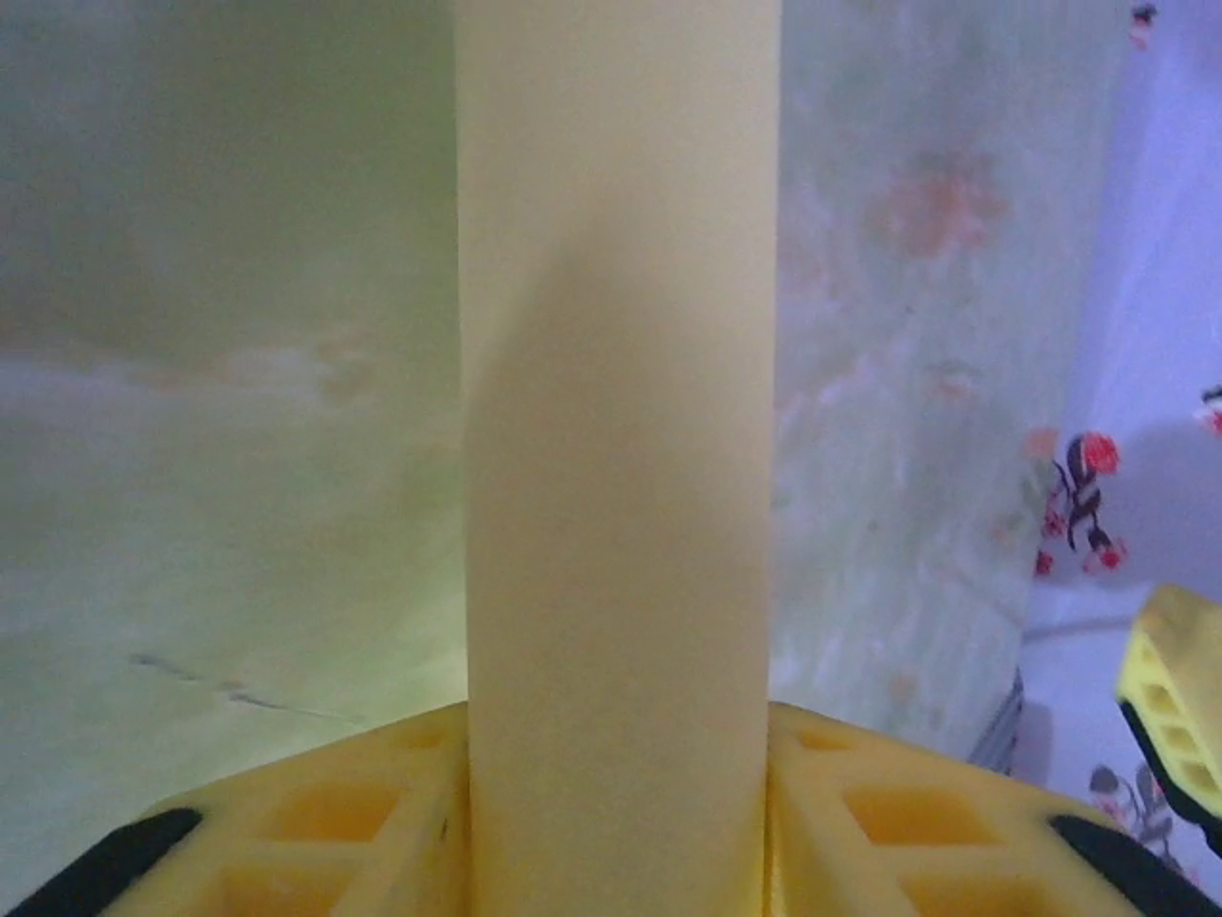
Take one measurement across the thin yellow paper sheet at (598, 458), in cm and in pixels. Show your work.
Actual span ≈ 2.7 cm
Edges: (466, 458), (770, 458)
Span in pixels = 770 − 466 = 304 px
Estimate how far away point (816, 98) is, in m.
0.172
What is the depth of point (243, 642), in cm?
8.9
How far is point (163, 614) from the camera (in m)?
0.081
